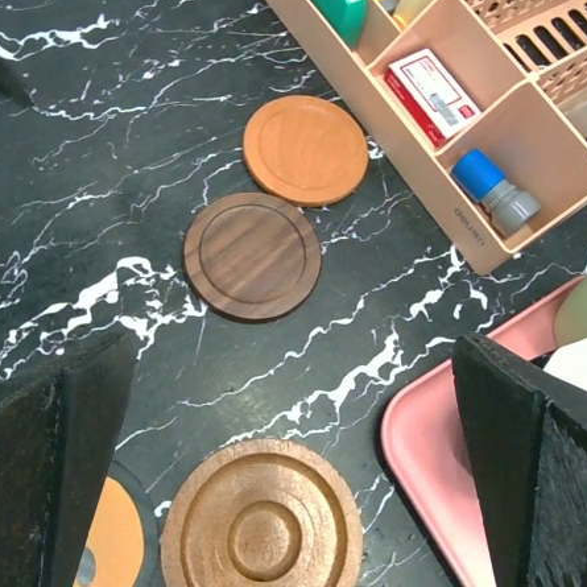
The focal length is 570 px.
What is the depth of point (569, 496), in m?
0.082
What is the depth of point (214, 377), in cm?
34.4
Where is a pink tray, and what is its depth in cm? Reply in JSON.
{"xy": [422, 432], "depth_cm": 35.3}
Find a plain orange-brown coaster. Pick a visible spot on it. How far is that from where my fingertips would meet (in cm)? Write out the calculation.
Where the fingertips would meet: at (290, 344), depth ≈ 14.9 cm
Plain orange-brown coaster: at (305, 152), depth ≈ 40.6 cm
Ahead = object depth − fingertip depth = 40.6 − 14.9 = 25.7 cm
Right of the fingertips ≈ -0.3 cm
Down from the fingertips ≈ -10.6 cm
Distance = √(ahead² + right² + down²) = √(25.7² + (-0.3)² + (-10.6)²) = 27.8 cm
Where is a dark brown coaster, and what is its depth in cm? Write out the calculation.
Position in the image: (251, 247)
Edges: (185, 256), (319, 256)
Span in the image = 319 − 185 = 134 px
Real span ≈ 8.6 cm
Distance = focal length × real span / span in the image = 570 × 8.6 / 134 = 36.6 cm
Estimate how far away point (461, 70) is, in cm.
40.5
